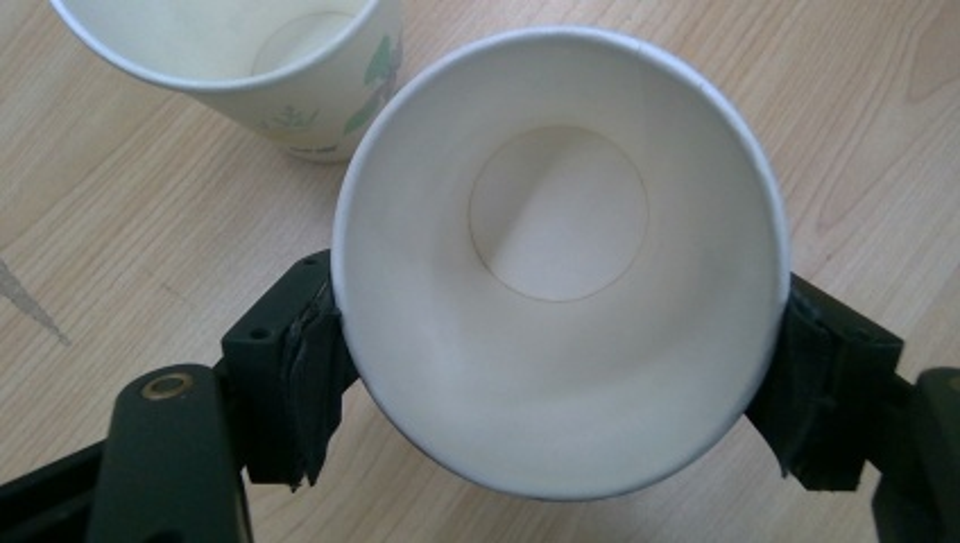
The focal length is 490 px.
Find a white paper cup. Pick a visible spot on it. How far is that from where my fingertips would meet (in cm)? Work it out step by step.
Where the fingertips would meet: pixel (523, 280), depth ~ 11.2 cm
White paper cup: pixel (560, 261), depth ~ 13.9 cm
Ahead = object depth - fingertip depth = 13.9 - 11.2 = 2.7 cm
Right of the fingertips ~ 1.3 cm
Down from the fingertips ~ -0.5 cm
Distance = sqrt(ahead**2 + right**2 + down**2) = sqrt(2.7**2 + 1.3**2 + (-0.5)**2) = 3.0 cm
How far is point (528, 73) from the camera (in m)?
0.088
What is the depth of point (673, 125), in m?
0.088
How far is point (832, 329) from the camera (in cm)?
7.0
